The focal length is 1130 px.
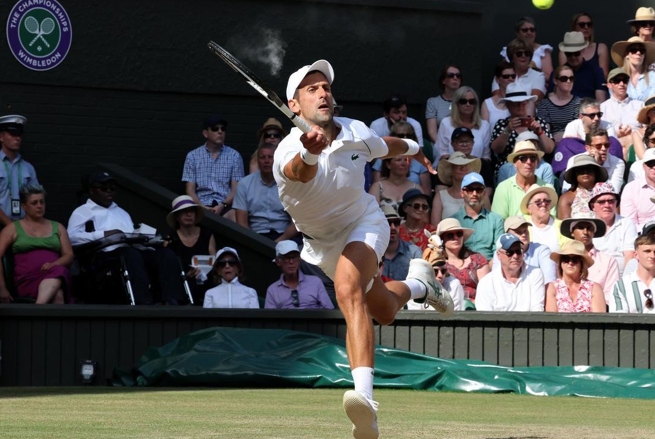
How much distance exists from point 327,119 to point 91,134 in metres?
8.48

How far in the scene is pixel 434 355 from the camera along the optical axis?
10.8 meters

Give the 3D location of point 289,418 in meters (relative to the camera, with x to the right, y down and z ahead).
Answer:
(-0.23, 1.20, 6.81)

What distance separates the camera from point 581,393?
31.0 ft

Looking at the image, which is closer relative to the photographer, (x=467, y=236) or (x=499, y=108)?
(x=467, y=236)

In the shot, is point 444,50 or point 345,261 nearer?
point 345,261

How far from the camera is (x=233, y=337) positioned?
1044cm

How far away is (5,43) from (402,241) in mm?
5570

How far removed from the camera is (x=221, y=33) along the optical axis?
14.6 meters

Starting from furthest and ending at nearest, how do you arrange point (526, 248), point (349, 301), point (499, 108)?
point (499, 108) → point (526, 248) → point (349, 301)

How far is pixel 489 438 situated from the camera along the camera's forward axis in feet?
19.6

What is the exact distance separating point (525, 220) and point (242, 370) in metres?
3.47

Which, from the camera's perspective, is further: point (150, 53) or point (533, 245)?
point (150, 53)

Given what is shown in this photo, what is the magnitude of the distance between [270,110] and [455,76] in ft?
8.12

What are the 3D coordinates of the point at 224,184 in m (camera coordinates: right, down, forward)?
(-1.23, -0.42, 13.44)

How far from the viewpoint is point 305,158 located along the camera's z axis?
5640mm

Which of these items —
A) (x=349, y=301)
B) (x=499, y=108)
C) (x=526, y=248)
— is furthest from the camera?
(x=499, y=108)

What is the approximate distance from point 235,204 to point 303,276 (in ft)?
6.64

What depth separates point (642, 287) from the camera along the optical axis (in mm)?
10604

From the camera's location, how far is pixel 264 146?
13017 mm

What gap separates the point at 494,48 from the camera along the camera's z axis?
16.8 m

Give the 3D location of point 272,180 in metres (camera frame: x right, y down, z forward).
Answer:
(-0.64, -0.45, 13.02)

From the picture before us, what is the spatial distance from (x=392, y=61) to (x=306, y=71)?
370 inches
